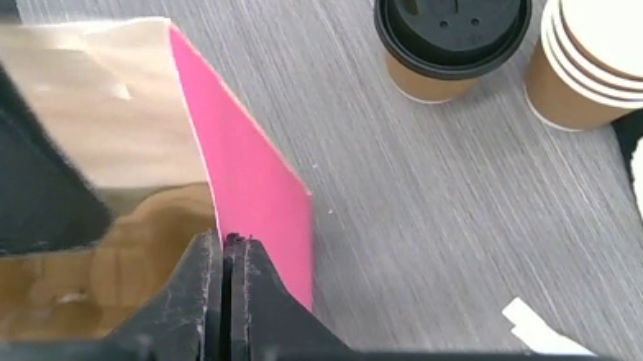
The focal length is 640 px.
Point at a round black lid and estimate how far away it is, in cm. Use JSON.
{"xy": [455, 7], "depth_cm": 36.5}
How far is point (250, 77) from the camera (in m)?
0.480
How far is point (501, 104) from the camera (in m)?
0.448
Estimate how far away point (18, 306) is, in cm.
38.1
